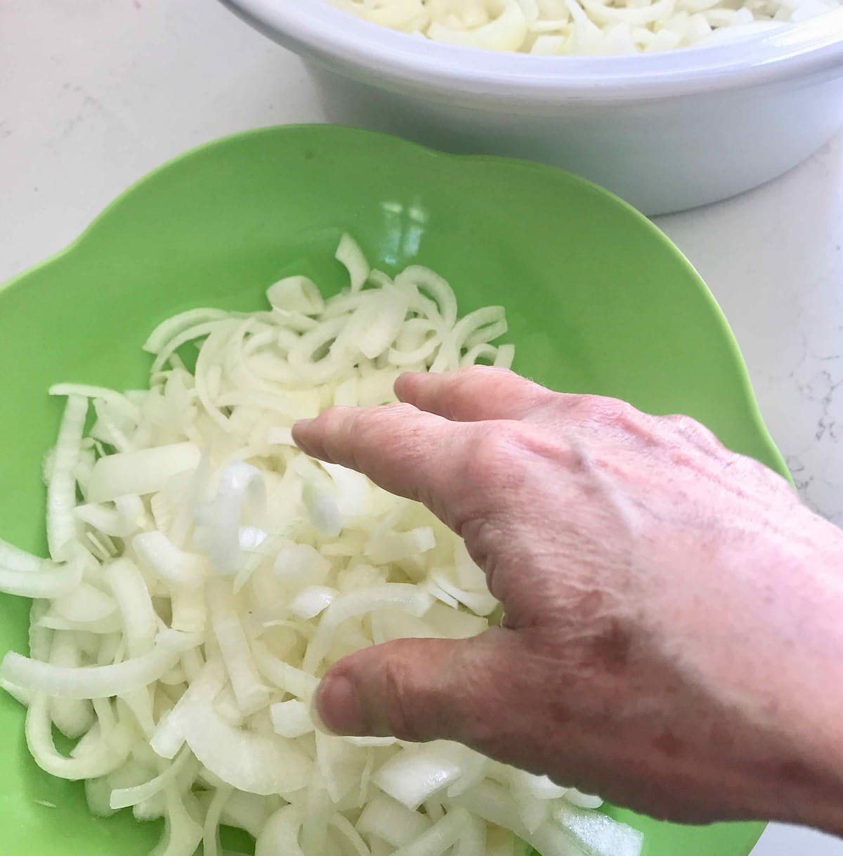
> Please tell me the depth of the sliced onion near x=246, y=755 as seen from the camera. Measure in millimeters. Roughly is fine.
344 mm
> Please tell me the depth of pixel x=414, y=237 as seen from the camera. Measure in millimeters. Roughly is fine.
421 mm
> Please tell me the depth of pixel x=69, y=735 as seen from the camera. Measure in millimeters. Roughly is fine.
361 mm
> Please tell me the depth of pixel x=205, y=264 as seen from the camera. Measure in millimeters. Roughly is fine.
414 mm
